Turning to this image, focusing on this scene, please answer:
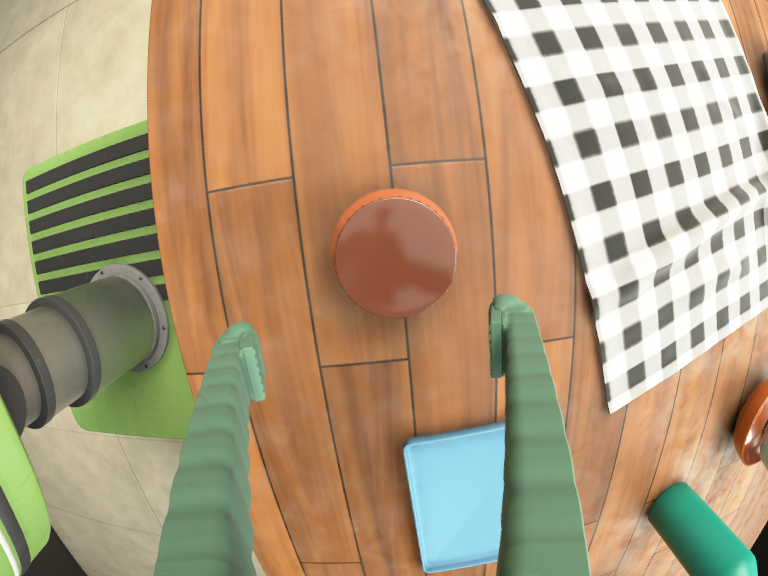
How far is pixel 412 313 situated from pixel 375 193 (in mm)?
90

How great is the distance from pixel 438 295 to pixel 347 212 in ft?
0.290

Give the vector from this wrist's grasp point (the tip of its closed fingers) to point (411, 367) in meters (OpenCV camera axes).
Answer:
(0.031, 0.039, 0.101)

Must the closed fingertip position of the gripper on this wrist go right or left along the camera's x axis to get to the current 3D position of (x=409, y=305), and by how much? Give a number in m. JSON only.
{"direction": "right", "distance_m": 0.023}

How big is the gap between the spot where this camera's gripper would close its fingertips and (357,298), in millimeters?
35

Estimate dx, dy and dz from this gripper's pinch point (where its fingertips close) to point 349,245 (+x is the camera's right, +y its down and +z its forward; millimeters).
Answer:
(-16, -59, 14)

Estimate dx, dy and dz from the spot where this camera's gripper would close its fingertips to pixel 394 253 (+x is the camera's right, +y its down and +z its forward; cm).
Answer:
(1.3, -5.4, 1.5)

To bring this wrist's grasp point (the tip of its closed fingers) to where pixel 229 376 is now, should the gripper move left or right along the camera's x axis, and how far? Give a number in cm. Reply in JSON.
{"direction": "left", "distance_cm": 6.4}

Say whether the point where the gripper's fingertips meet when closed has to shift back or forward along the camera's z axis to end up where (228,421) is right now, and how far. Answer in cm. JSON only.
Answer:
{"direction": "back", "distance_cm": 11.1}

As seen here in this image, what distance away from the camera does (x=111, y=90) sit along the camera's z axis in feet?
3.059

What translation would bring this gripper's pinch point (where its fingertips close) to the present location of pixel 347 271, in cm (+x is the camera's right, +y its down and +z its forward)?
(-1.8, -4.3, 1.7)

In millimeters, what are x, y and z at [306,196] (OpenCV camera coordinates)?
(-64, -75, 300)

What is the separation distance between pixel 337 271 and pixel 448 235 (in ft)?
0.252

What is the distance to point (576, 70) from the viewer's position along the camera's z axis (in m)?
0.273

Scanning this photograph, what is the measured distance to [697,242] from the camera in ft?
0.956

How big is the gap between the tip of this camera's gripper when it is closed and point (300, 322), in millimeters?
113

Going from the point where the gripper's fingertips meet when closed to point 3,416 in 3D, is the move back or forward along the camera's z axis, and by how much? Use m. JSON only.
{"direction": "back", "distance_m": 0.061}

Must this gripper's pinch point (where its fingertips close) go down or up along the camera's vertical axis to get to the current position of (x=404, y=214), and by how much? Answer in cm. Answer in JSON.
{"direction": "up", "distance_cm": 7.9}

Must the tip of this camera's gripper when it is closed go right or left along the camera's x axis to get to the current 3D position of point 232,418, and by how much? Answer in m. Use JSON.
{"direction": "left", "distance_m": 0.049}

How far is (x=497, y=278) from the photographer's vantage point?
1.037ft
